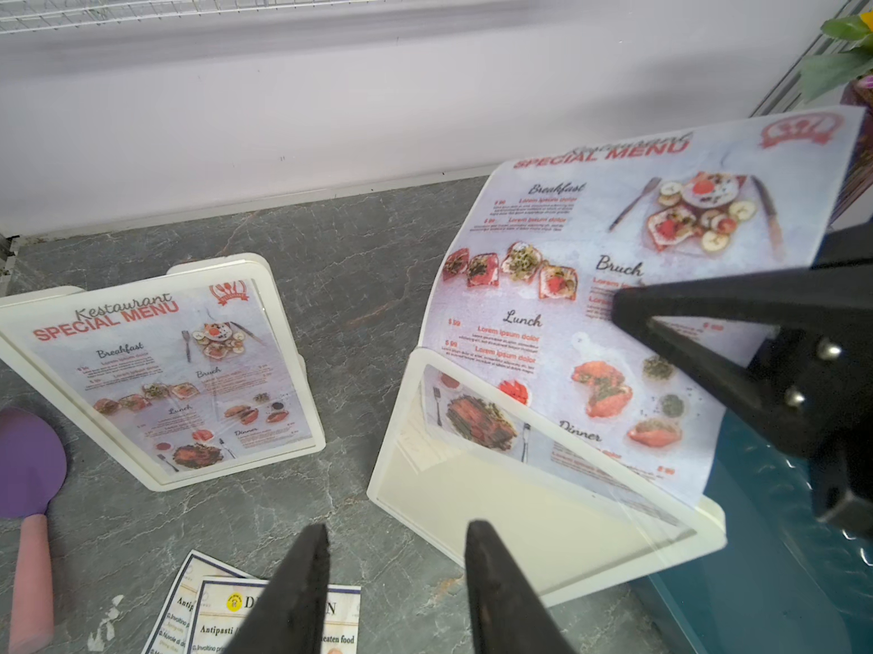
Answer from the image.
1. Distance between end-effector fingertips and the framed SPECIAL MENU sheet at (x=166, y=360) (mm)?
Around 228 mm.
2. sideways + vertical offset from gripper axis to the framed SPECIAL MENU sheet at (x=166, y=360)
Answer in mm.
Left: 154 mm and down: 46 mm.
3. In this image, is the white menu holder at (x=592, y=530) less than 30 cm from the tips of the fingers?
Yes.
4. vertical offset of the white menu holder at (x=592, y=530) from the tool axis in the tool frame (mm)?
Down: 101 mm.
